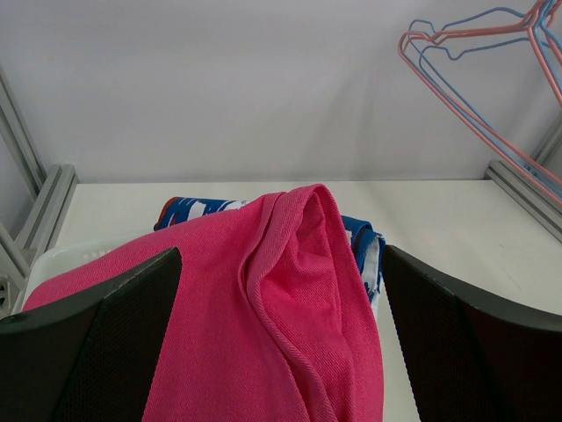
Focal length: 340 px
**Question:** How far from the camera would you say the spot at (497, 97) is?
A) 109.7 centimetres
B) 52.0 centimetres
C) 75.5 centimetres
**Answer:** C

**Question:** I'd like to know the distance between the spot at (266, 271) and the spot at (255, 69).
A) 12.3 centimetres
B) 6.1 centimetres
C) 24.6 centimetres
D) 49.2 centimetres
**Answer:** D

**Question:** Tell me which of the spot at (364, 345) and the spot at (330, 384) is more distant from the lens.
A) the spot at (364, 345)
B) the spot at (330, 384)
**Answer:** A

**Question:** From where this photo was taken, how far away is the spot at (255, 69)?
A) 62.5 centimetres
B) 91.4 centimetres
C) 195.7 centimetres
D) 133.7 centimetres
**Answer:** A

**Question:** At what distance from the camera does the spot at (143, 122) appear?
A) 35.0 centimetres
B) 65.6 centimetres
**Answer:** B

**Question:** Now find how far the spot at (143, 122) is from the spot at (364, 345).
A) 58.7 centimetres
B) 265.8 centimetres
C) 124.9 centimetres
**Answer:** A

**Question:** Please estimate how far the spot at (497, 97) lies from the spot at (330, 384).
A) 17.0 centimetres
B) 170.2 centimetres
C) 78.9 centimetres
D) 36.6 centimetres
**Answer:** C

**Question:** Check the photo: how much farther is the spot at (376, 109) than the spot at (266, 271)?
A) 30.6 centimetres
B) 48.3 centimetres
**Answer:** B

